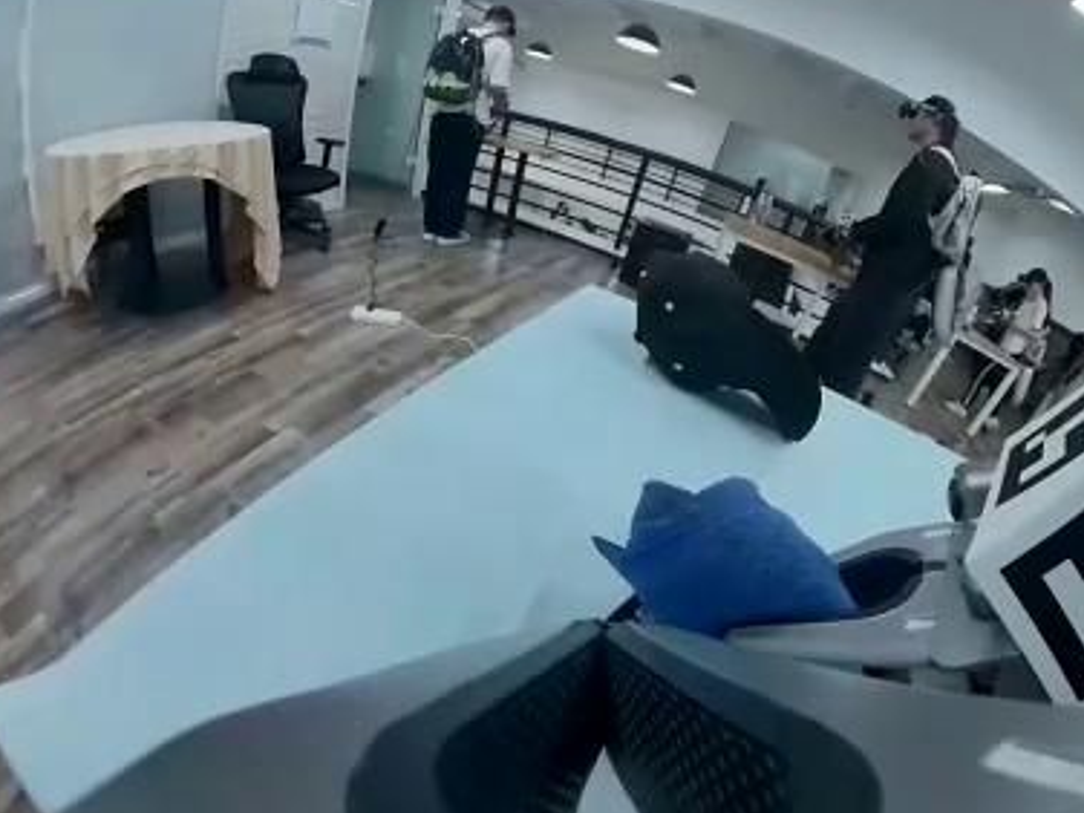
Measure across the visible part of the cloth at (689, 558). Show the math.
Actual span ≈ 9.9 cm
Opposite edges: (611, 564), (824, 549)
Span in pixels = √((824 − 611)² + (564 − 549)²) = 214 px
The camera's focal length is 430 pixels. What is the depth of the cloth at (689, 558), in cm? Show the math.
Distance from the camera = focal length × actual span ÷ span in pixels = 430 × 9.9 ÷ 214 = 19.9 cm
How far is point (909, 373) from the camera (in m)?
3.581
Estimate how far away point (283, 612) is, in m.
0.176
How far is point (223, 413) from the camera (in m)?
1.129
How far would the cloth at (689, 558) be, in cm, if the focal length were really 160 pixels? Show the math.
Distance from the camera = focal length × actual span ÷ span in pixels = 160 × 9.9 ÷ 214 = 7.4 cm
